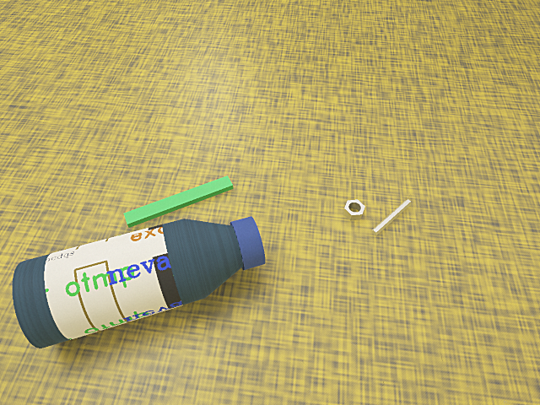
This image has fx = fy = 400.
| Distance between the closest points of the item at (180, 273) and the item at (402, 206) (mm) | 80 |
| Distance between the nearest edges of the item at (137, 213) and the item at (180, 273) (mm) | 31 |
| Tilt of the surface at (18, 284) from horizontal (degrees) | 2 |
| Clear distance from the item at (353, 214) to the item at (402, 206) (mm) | 11 |
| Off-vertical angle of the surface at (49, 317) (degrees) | 39 |
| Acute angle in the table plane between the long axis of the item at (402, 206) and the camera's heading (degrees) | 47 |
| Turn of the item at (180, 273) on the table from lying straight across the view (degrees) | 19 |
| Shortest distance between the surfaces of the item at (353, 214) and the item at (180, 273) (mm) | 69 |
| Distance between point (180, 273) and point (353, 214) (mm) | 127 |
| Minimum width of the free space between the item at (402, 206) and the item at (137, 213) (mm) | 104 |
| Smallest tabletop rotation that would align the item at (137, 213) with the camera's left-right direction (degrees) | 27 |
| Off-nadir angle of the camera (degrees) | 36 |
